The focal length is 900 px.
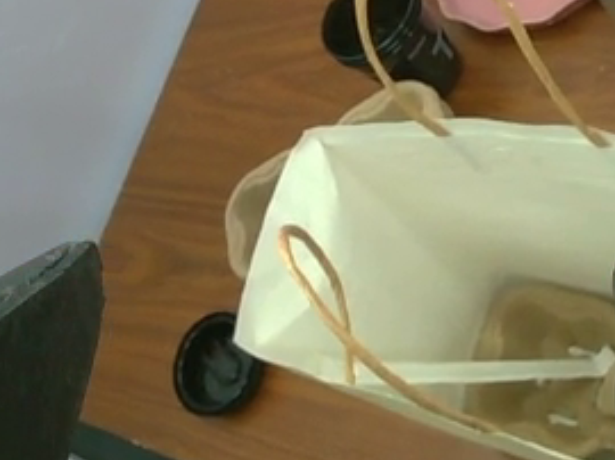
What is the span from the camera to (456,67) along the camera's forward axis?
74.5cm

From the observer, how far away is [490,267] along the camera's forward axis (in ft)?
1.89

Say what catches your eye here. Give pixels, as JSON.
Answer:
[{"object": "lidless black cup", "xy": [383, 17]}]

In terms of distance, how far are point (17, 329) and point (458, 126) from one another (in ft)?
0.99

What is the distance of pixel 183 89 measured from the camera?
993 millimetres

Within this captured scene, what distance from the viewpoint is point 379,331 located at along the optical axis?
49.8cm

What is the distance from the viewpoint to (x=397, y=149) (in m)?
0.43

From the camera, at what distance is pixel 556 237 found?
0.48 meters

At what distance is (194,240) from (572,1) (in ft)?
1.38

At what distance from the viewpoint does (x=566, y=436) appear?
59.0cm

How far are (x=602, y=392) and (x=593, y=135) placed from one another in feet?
0.93

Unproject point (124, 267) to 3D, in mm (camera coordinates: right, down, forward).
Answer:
(-187, 37, 938)

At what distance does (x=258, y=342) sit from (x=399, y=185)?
0.11 meters

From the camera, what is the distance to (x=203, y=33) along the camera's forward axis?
1.01 meters

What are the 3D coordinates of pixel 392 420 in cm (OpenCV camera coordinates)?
(6.4, 14.0, 67.6)

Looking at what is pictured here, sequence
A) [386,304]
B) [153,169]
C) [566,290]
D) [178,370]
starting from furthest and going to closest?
[153,169] → [178,370] → [566,290] → [386,304]

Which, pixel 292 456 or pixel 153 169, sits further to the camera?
pixel 153 169

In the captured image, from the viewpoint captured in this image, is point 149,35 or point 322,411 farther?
point 149,35
